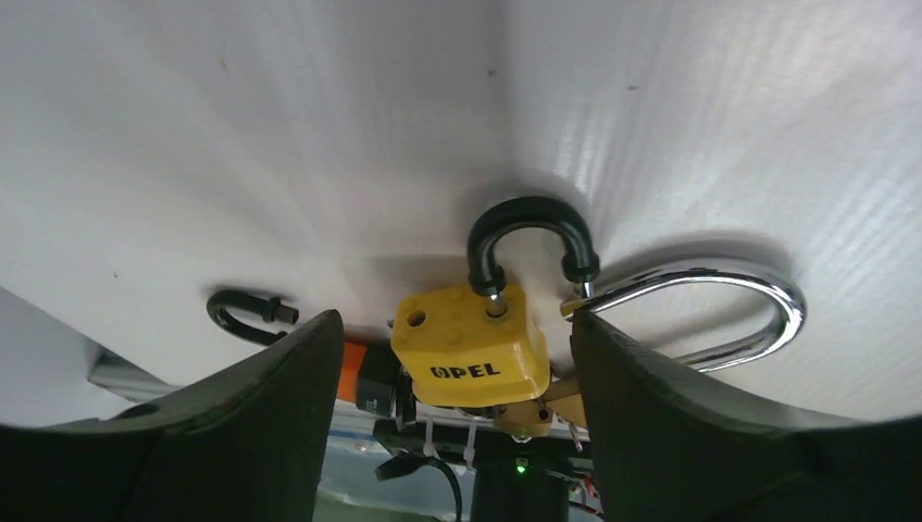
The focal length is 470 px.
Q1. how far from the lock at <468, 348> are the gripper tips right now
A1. 11 millimetres

